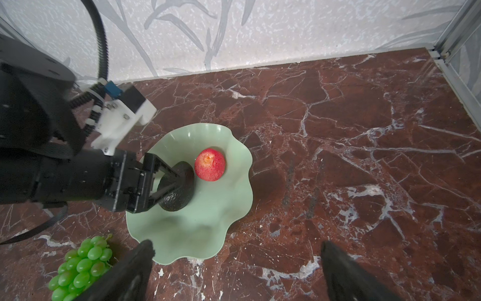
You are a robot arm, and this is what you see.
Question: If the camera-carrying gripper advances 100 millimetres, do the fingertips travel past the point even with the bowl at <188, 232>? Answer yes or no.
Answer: No.

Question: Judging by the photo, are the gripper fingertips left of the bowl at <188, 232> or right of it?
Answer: Right.

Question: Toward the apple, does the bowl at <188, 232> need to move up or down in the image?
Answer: Up.

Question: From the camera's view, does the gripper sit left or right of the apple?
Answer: Right.

